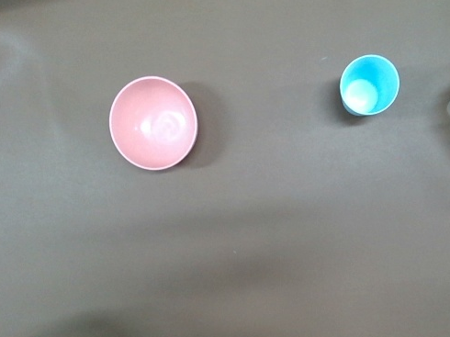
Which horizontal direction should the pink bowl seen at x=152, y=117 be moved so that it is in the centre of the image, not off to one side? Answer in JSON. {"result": "right"}
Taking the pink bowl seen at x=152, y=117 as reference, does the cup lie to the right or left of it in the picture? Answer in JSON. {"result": "right"}
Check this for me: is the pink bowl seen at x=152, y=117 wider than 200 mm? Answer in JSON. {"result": false}
